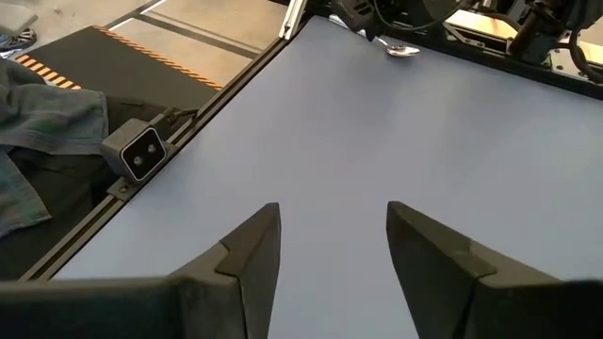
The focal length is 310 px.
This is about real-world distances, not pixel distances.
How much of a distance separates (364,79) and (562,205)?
290 mm

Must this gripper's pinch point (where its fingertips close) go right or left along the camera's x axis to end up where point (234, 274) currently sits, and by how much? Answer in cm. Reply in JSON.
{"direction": "left", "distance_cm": 2.4}

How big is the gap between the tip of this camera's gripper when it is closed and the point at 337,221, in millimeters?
206

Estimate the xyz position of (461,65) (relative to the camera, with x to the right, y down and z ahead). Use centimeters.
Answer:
(26.5, -17.3, 50.5)

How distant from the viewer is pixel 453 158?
37.3 cm

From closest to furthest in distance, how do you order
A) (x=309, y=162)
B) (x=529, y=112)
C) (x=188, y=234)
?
(x=188, y=234), (x=309, y=162), (x=529, y=112)

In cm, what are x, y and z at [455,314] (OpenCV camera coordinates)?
(3.3, 3.1, 6.6)

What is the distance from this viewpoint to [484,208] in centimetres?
33.1

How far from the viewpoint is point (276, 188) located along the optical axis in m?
0.331

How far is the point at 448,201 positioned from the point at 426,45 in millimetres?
320

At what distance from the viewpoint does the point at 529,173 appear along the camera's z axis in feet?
1.198

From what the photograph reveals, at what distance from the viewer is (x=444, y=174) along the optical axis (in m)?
0.356

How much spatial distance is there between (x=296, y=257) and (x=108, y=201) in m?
0.193

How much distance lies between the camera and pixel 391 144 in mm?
382

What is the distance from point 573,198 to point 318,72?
0.356 metres

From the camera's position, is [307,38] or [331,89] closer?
[331,89]

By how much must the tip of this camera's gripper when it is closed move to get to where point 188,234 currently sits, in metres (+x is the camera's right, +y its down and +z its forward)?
(-0.117, 0.043, 0.184)

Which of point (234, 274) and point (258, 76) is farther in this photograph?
point (258, 76)

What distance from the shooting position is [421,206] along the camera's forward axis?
12.91 inches

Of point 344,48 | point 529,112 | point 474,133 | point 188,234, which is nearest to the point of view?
point 188,234

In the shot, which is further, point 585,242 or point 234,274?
point 585,242

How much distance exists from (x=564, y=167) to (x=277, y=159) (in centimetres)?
35.2

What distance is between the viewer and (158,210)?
30.7 centimetres

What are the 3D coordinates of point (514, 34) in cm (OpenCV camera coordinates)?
(37.9, -24.0, 53.8)

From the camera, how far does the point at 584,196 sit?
0.349 m

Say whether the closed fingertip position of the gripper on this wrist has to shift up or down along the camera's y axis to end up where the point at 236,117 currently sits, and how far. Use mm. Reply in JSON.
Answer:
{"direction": "up", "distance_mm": 86}

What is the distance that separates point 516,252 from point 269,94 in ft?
1.118
